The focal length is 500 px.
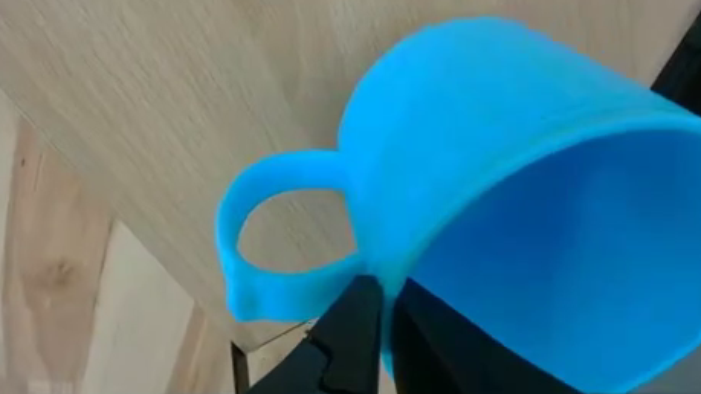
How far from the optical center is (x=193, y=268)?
185 millimetres

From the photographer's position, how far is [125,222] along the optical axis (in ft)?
0.553

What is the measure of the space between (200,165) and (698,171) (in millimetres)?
141

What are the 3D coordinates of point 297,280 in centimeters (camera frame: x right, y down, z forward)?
(-1.2, 1.9, 11.2)

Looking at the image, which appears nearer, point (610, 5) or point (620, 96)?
point (620, 96)

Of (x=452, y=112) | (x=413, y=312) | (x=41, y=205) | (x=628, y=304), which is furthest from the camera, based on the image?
(x=41, y=205)

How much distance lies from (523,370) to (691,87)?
252 millimetres

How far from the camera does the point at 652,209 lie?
0.431ft

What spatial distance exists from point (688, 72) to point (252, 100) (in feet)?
0.725

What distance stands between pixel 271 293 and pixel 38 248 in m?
0.156

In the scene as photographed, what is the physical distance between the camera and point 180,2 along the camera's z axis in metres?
0.141

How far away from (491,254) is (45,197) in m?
0.179

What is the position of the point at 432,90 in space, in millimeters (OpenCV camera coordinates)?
(20, -26, 121)

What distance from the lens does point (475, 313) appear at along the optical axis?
0.483 ft

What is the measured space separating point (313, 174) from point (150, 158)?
0.058 meters

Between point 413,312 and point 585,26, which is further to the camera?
point 585,26

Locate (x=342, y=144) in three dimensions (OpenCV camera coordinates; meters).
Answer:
(-0.003, -0.016, 0.154)

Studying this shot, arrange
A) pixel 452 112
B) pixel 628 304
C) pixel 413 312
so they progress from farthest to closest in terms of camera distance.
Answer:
1. pixel 628 304
2. pixel 452 112
3. pixel 413 312

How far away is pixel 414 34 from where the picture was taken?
155 mm

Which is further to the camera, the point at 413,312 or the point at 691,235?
the point at 691,235

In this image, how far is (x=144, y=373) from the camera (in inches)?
10.35

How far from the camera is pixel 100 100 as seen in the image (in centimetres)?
14.7

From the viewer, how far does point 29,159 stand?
193mm
